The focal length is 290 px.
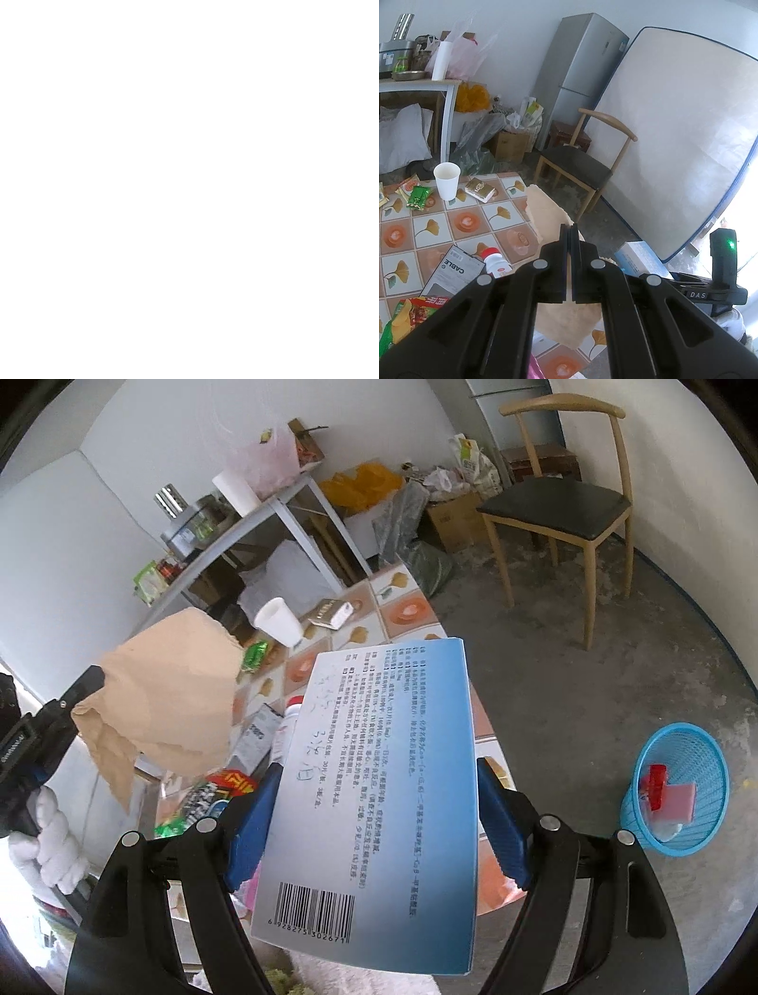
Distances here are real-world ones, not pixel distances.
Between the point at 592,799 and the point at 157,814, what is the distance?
3.304 ft

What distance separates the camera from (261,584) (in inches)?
55.40

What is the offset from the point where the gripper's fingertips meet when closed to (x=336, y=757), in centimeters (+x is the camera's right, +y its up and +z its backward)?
(-1.6, 1.2, 2.6)

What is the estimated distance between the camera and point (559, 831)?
0.064 m

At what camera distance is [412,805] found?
0.278ft

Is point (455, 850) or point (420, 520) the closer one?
point (455, 850)

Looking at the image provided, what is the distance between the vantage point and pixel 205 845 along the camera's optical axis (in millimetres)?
62

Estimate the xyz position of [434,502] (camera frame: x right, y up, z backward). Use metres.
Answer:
(0.281, 0.927, -1.198)

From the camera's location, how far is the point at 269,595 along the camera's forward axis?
1.452 m

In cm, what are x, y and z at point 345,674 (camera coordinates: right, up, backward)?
(-1.4, 0.8, -12.9)

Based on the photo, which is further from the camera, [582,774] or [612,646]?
[612,646]

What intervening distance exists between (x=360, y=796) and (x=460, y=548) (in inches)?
60.58

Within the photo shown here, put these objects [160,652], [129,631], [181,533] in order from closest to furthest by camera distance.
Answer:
[160,652] → [181,533] → [129,631]

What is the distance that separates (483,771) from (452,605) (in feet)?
3.755

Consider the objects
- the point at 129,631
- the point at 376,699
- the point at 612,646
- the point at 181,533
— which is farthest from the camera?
the point at 129,631

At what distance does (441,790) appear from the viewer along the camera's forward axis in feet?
0.279

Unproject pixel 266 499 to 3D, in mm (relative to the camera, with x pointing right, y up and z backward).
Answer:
(-345, 600, -723)

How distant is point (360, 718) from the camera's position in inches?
4.43

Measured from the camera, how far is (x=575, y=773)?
0.582m

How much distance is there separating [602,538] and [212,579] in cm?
211.4

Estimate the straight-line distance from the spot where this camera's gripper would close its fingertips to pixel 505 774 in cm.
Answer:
18.3

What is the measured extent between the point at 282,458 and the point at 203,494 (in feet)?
5.204

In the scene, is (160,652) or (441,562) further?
(441,562)

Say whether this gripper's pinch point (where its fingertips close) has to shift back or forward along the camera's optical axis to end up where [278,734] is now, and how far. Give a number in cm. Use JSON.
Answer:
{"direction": "forward", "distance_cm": 20.0}

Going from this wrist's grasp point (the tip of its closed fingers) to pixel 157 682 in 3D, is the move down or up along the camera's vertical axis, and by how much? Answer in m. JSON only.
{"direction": "up", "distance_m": 0.043}

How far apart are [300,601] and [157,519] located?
175.5 centimetres

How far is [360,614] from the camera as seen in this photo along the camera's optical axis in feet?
1.666
